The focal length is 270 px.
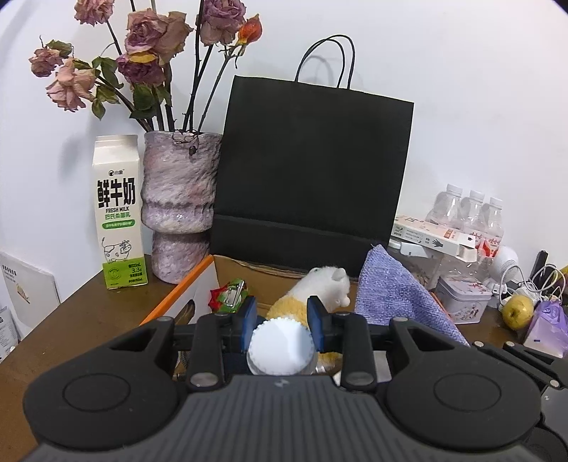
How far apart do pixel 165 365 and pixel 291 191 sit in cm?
30.2

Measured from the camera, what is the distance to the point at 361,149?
323 mm

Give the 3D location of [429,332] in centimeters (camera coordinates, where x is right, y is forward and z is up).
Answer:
(5.3, 8.1, -3.5)

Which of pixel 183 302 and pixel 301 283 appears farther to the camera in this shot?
pixel 301 283

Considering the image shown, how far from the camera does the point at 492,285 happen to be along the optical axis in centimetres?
43.8

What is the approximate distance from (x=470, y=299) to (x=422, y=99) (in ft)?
1.20

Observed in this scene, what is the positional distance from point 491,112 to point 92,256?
0.97 m

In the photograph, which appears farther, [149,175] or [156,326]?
[149,175]

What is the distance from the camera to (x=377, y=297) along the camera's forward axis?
0.17 metres

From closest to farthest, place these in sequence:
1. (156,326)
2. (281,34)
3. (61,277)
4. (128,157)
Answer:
(156,326), (128,157), (281,34), (61,277)

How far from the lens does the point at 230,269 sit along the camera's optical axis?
371 millimetres

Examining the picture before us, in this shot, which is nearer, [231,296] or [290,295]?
[290,295]

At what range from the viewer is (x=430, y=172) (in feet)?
1.43

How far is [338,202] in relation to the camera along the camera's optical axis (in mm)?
349

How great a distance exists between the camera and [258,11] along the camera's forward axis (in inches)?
13.84

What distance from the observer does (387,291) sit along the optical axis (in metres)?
0.17

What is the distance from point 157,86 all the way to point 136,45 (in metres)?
0.07

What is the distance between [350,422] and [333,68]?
1.584 ft

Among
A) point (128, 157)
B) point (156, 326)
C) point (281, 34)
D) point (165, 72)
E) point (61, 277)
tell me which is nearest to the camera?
point (156, 326)

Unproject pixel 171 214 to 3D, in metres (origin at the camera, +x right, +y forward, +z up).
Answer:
(-0.157, 0.352, 0.032)

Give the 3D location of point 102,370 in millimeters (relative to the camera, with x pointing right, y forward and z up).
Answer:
(-48, 52, -36)

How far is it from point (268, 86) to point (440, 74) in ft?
1.12

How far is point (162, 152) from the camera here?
1.062 ft
